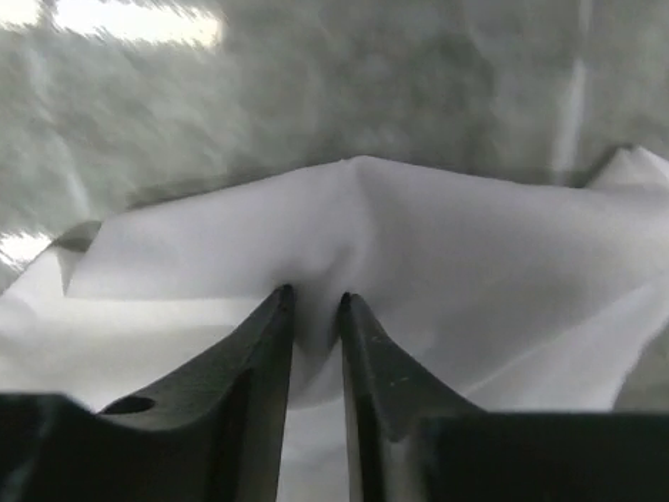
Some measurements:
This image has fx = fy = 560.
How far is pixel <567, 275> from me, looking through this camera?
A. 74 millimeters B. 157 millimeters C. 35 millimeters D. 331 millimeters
B
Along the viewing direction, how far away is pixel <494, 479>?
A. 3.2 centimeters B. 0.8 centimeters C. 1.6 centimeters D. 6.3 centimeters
A
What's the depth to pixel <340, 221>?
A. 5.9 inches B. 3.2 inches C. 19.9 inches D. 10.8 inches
A
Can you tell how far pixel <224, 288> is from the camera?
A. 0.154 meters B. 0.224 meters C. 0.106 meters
A
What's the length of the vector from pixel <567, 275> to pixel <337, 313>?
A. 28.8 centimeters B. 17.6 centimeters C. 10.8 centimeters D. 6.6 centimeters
D
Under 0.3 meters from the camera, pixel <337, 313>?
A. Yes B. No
A
